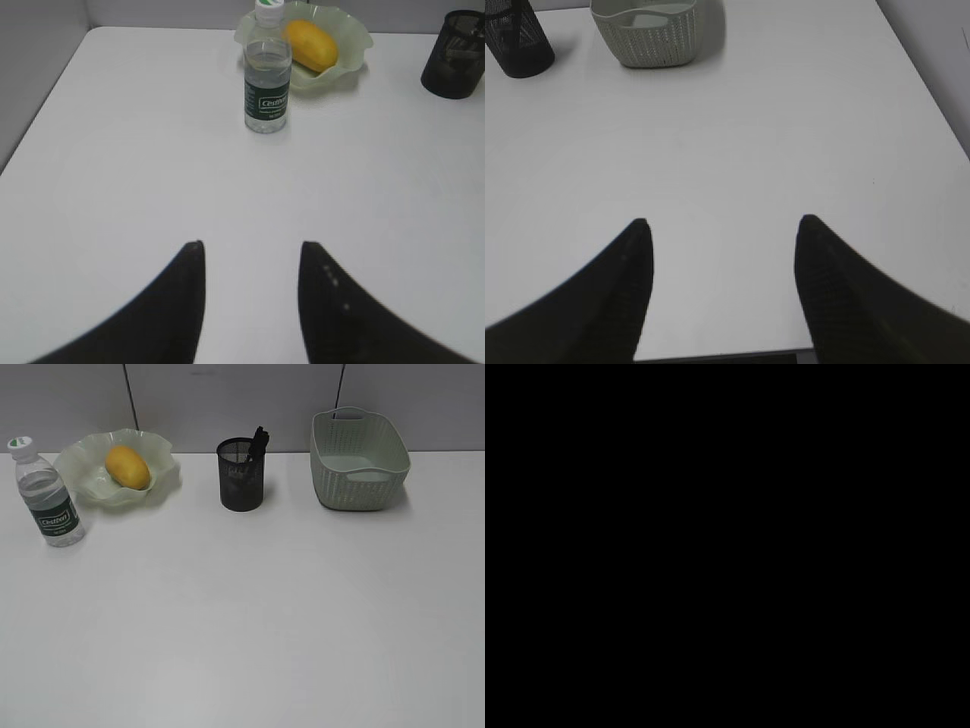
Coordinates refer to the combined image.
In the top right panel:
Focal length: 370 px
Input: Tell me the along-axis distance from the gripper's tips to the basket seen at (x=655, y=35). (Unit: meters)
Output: About 0.420 m.
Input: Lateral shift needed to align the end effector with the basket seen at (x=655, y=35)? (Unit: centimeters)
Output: 8.4 cm to the left.
